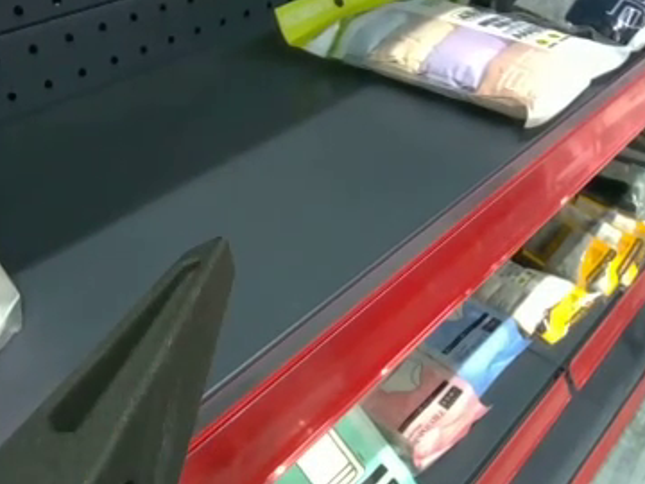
Prompt: Along the viewing direction, how far away is the point at (x=352, y=221)?
Response: 12.2 in.

Prompt: Find the distance between the point at (x=40, y=83) and the camera.
Response: 18.0 in.

Prompt: Can you tell how far the point at (x=212, y=456) is from the camera?
Response: 8.8 in.

